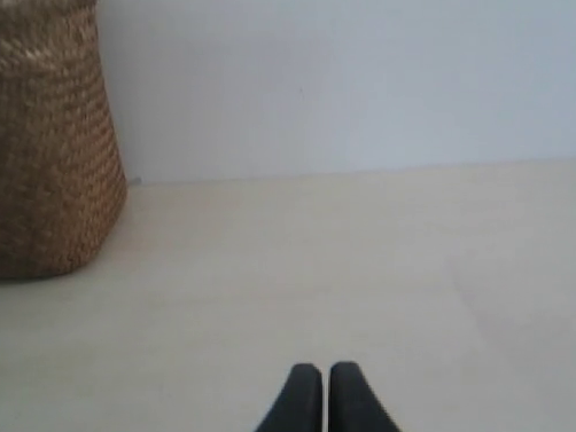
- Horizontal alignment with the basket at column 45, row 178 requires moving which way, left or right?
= left
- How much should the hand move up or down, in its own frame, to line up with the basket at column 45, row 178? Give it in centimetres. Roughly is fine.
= down: 4
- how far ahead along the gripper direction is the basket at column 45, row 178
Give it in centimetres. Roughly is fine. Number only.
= 37
